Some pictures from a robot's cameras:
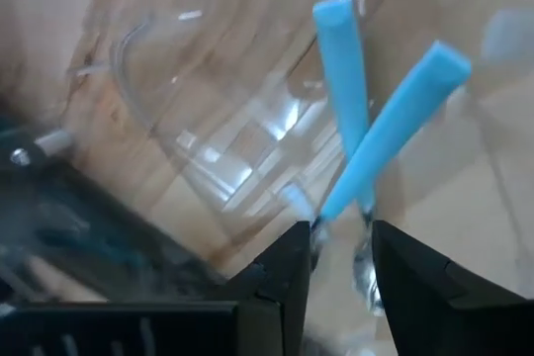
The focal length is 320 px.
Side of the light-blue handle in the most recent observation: right.
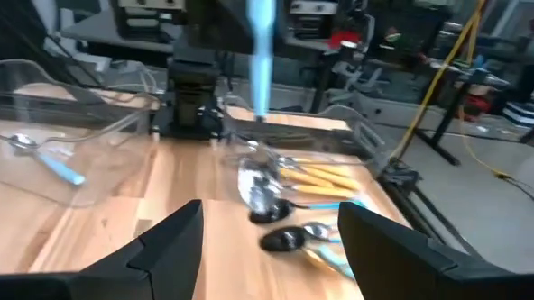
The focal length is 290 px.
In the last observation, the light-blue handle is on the left.
